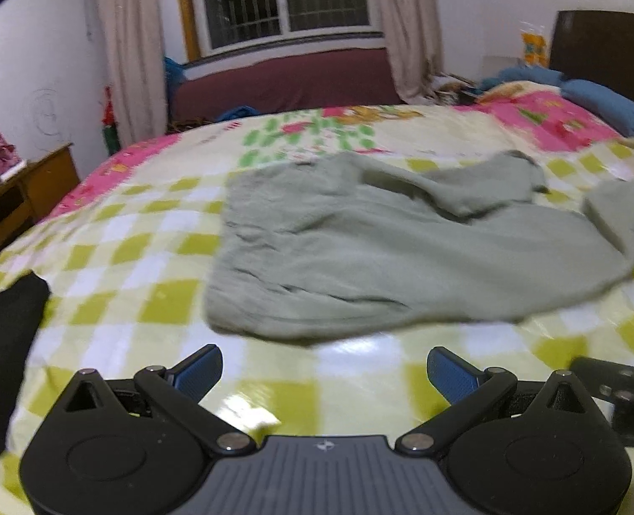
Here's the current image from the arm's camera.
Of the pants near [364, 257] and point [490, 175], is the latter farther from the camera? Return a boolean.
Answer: True
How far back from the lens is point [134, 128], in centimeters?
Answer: Point [134, 128] sits about 191.6 centimeters away.
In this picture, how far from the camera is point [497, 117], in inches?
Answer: Point [497, 117] sits about 30.0 inches away.
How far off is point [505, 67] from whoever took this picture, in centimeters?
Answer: 154.2 centimeters or so.
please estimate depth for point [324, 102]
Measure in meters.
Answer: 1.929 meters or so.
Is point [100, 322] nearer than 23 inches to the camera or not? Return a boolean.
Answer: True
